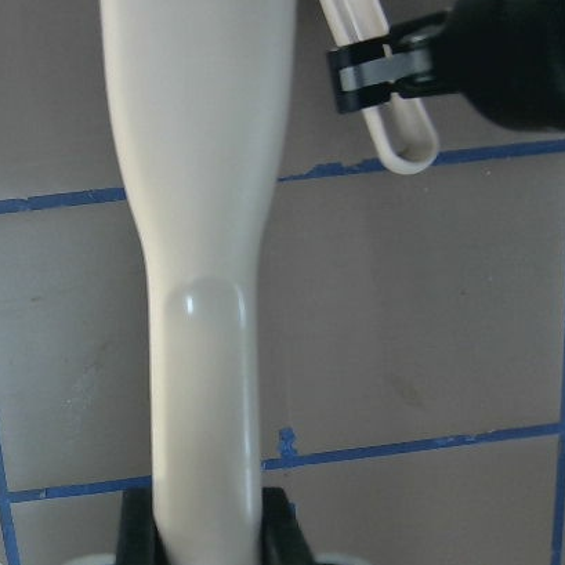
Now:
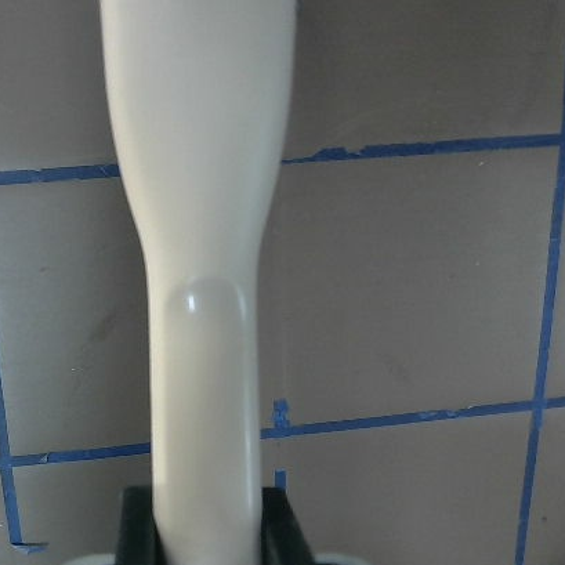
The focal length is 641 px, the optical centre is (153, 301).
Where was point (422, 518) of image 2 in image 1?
[445, 551]
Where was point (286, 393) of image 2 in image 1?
[292, 420]
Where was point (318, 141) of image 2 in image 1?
[313, 158]
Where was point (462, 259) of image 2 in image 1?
[473, 274]
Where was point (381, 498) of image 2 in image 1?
[400, 529]
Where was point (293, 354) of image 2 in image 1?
[298, 379]
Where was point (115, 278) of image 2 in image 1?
[108, 306]
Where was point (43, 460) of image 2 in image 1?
[42, 496]
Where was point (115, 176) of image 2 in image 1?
[104, 202]
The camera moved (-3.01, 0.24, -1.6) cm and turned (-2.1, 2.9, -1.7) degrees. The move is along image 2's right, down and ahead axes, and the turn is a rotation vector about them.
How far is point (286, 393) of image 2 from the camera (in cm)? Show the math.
In image 1: (292, 420)
Lens distortion: small
Without the rotation = (292, 420) rotated by (2.1, -2.9, 1.7) degrees = (254, 398)
Disparity in x = 254 - 286 = -32 px
Pixels from centre = 254 - 153 = 101 px
Depth = (focal length * move right - pixels from centre * move ahead) / disparity = (641 * (-3.01) - 101 * (-1.6)) / (-32) = (-1929.41 - (-161.6)) / (-32) = -1767.81 / (-32) = 55.2 cm
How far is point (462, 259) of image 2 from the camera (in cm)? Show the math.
In image 1: (473, 274)
Lens distortion: small
Without the rotation = (473, 274) rotated by (2.1, -2.9, 1.7) degrees = (435, 260)
Disparity in x = 435 - 462 = -27 px
Pixels from centre = 435 - 153 = 282 px
Depth = (focal length * move right - pixels from centre * move ahead) / disparity = (641 * (-3.01) - 282 * (-1.6)) / (-27) = (-1929.41 - (-451.2)) / (-27) = -1478.21 / (-27) = 54.7 cm
